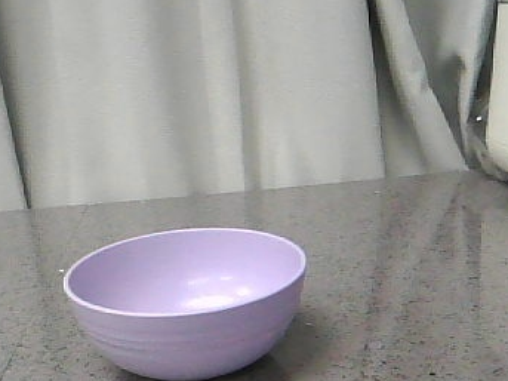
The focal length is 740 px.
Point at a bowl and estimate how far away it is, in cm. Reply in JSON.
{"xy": [129, 300], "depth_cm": 44.7}
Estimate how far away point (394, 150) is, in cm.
79.2
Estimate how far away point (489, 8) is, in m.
0.731
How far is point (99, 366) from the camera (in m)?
0.430
